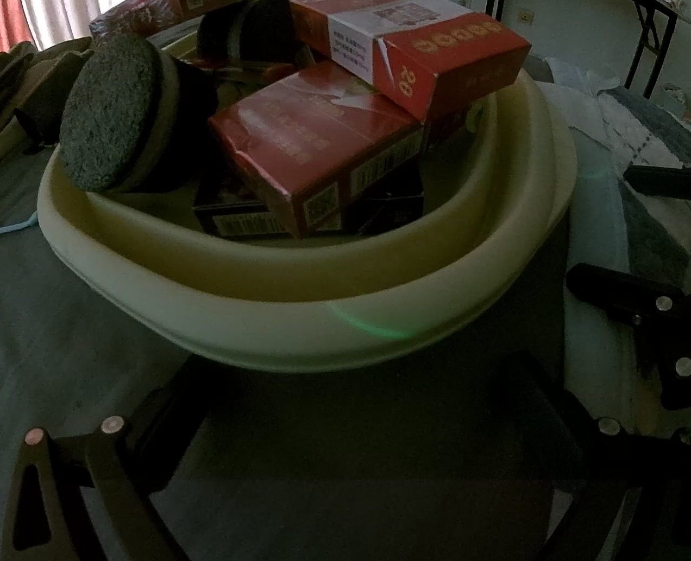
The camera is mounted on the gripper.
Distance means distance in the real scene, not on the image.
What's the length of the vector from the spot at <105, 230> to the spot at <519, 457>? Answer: about 19.9cm
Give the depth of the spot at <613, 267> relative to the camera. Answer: about 16.3cm
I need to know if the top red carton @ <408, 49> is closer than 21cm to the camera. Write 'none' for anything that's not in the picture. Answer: yes
